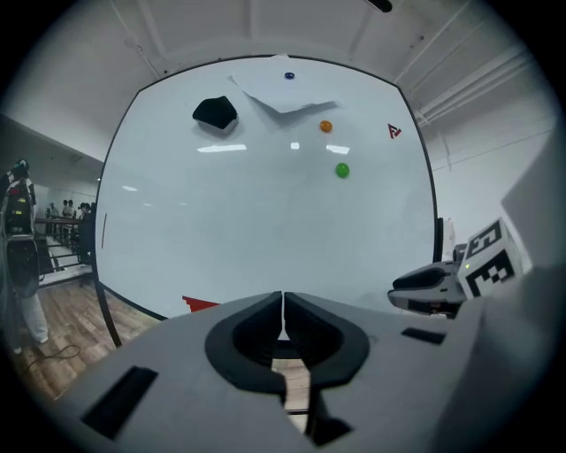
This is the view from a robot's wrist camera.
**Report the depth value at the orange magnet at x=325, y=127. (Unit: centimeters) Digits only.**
26.5

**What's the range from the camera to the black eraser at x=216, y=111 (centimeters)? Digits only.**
22.7

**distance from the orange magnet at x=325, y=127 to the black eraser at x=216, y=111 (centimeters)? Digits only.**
25.3

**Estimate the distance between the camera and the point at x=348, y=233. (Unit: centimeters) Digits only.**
26.5

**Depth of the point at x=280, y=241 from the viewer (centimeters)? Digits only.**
26.0

